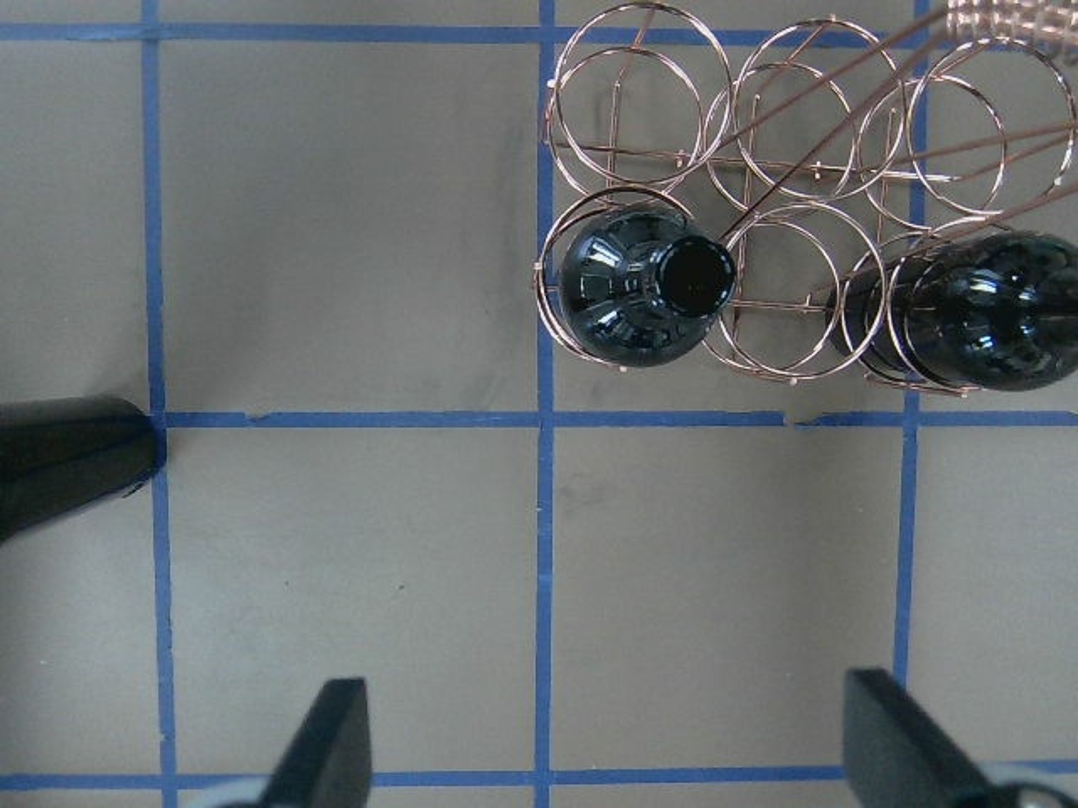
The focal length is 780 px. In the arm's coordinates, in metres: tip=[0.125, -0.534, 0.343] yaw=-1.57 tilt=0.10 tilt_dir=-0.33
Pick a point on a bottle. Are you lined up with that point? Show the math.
Bottle: at (645, 285)
Spot straight below the gripper: (545, 487)
Offset right in the image ≈ 0.027 m
Offset up in the image ≈ 0.095 m
Image right, in the arm's axes = (cos(yaw), sin(yaw)) = (cos(-1.57), sin(-1.57)) = (0.001, -1.000)
Image up, in the arm's axes = (-sin(yaw), cos(yaw)) = (1.000, 0.001)
Move = offset right × image right + offset up × image up = 0.027 × (0.001, -1.000) + 0.095 × (1.000, 0.001) = (0.095, -0.027) m
Goal = tip + move = (0.125, -0.534) + (0.095, -0.027) = (0.220, -0.561) m
Length of the move = √(0.095² + (-0.027)²) = 0.099 m
Lined up (within 0.02 m)? 0.099 ≥ 0.02, so no
